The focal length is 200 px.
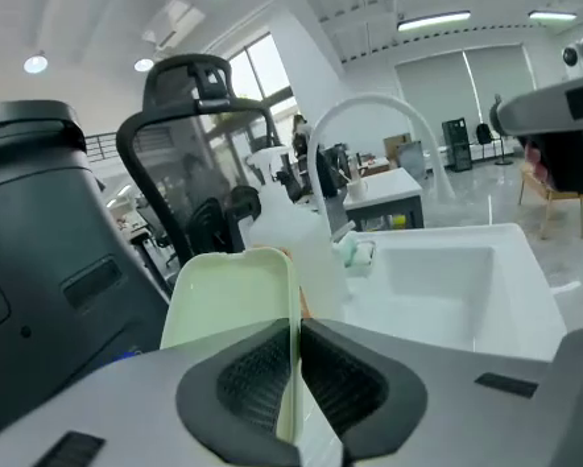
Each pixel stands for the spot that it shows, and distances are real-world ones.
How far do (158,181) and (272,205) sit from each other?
1.305ft

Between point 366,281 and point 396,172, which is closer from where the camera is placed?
point 366,281

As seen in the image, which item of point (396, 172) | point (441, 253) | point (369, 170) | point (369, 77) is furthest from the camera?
point (369, 77)

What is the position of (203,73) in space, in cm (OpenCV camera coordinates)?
(-24.8, -44.9, 44.0)

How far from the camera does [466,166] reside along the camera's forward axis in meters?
3.299

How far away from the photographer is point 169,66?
393 millimetres

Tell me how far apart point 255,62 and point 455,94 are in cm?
510.4

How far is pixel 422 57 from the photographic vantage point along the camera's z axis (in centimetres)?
297.1

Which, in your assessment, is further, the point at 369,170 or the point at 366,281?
the point at 369,170

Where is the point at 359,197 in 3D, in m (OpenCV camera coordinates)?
(0.368, -0.196, 1.038)

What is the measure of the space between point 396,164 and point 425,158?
820 mm

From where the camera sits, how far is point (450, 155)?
3.502 metres

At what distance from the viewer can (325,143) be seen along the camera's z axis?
449.9 cm

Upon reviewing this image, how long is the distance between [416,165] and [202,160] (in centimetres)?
439.7

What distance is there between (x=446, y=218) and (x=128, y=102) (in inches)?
309.16

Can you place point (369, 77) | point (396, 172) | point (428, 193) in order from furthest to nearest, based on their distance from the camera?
point (369, 77)
point (428, 193)
point (396, 172)

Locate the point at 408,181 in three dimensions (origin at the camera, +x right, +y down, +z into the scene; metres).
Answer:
(0.680, -0.300, 1.043)

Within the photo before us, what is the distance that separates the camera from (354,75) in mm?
3631

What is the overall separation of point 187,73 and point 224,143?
0.774 feet

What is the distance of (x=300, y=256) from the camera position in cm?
24.0

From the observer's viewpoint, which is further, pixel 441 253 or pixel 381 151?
pixel 381 151

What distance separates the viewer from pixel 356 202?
1.030 metres

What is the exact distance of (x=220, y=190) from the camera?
2.061 ft
